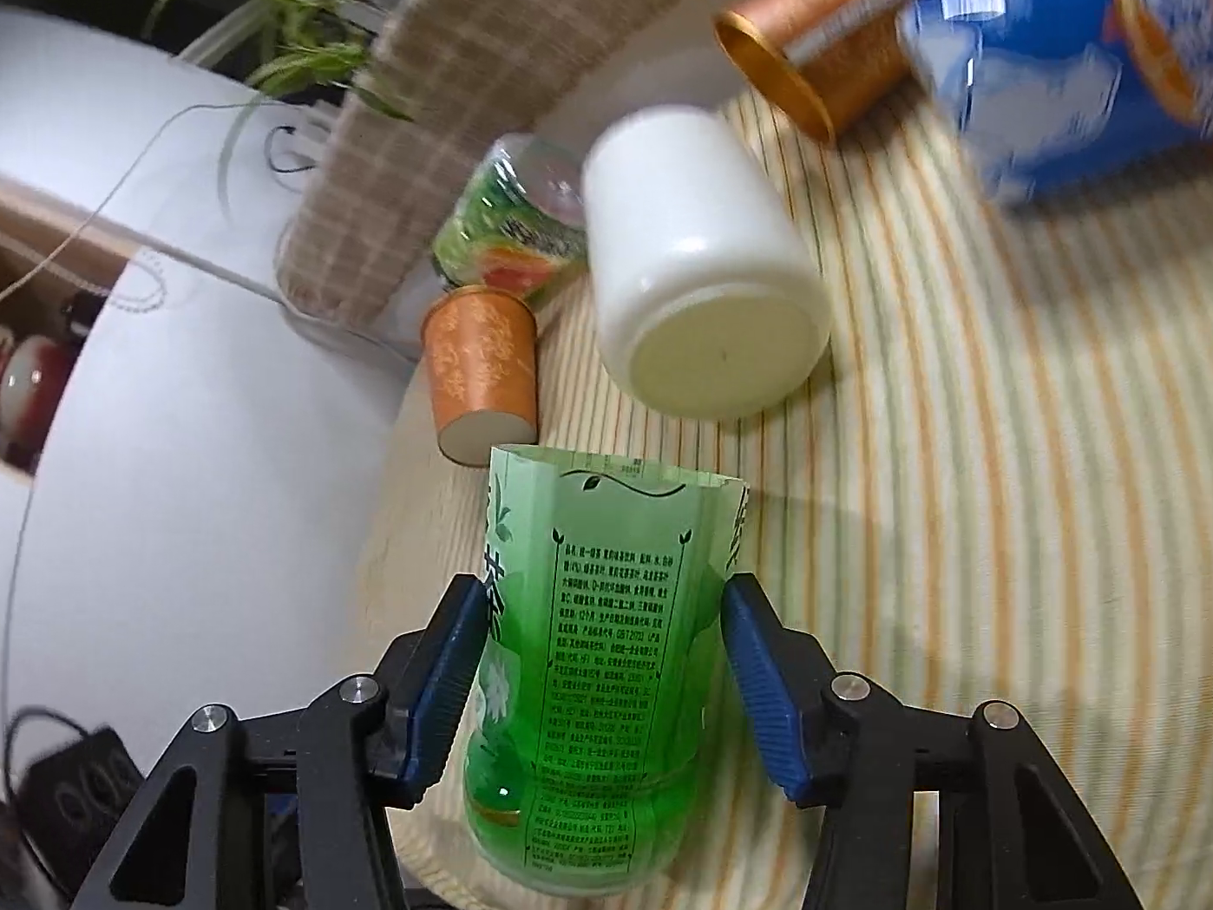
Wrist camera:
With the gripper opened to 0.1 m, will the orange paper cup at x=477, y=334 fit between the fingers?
Yes

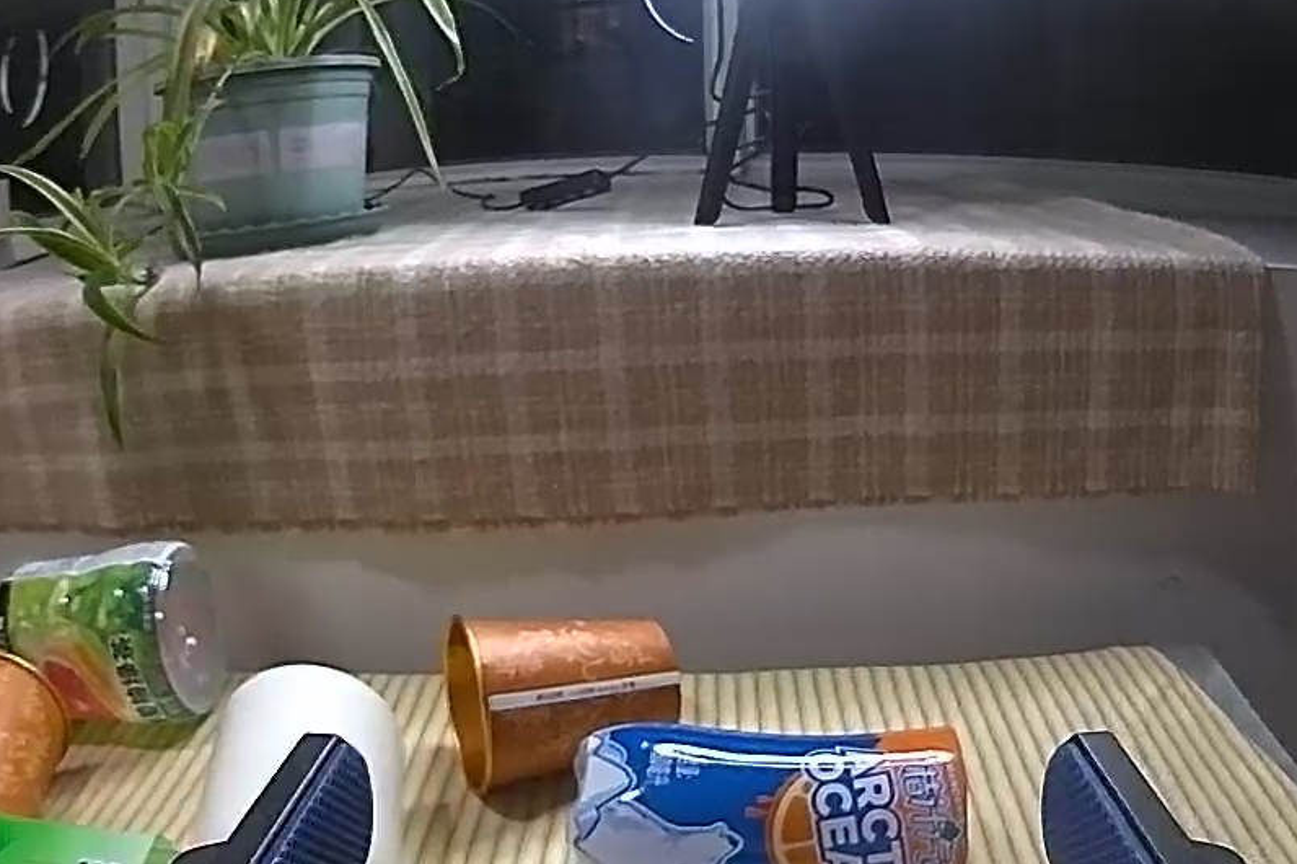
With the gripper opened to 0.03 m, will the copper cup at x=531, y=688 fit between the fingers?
No

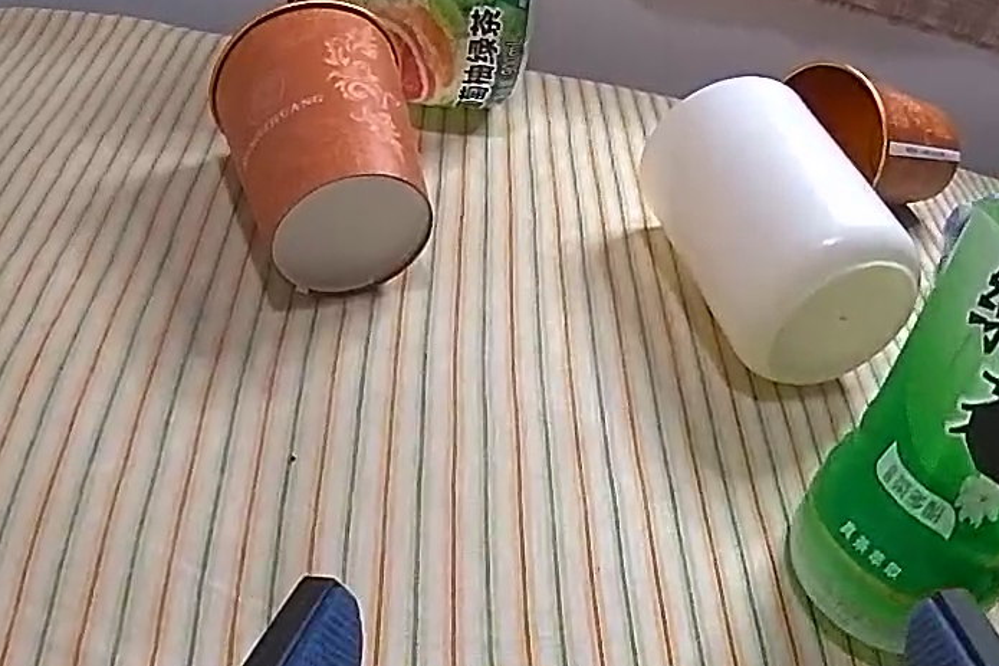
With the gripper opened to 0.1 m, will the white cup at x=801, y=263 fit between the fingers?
Yes

